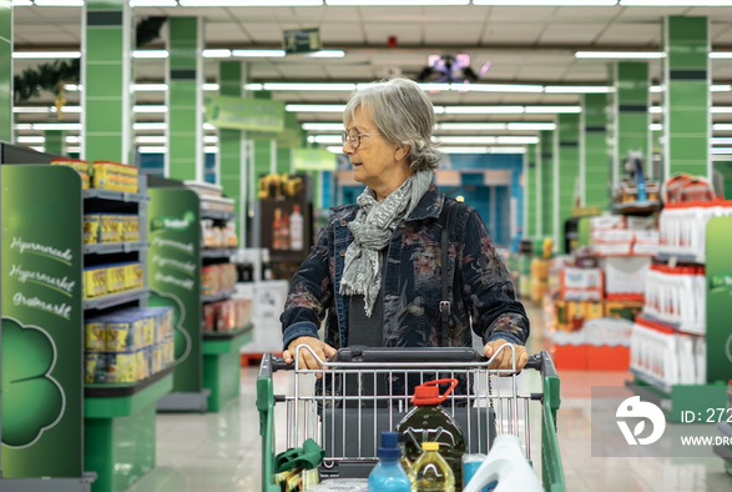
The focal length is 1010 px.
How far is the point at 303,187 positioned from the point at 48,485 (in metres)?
8.73

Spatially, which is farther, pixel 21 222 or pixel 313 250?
pixel 21 222

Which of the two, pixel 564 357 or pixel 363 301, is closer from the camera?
pixel 363 301

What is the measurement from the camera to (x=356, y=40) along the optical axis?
14434 millimetres

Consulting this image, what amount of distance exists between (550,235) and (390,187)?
26364 millimetres

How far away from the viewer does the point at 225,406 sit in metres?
8.84

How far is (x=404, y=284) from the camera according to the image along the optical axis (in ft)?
8.16

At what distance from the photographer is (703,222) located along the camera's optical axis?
766 cm

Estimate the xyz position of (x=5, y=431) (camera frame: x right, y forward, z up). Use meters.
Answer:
(-1.93, 5.45, -0.99)

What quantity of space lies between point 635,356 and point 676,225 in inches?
50.9

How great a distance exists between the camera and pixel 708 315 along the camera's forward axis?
766 cm

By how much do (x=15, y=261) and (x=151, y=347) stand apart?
0.96 m

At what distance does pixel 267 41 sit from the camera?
14572 mm

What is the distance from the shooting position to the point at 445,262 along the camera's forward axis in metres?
2.48

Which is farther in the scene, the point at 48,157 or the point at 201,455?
the point at 201,455

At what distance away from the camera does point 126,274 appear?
6.17 meters

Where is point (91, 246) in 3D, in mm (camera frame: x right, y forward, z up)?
(-1495, 5540, -3)

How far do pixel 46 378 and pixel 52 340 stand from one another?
0.69 ft

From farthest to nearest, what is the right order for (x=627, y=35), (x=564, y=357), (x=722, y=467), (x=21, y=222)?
(x=627, y=35)
(x=564, y=357)
(x=722, y=467)
(x=21, y=222)

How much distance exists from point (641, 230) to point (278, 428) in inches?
201

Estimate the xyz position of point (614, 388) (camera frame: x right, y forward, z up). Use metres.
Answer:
(2.39, 9.68, -1.38)

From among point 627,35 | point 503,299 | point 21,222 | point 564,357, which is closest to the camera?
point 503,299

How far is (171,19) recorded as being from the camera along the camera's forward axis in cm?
1268
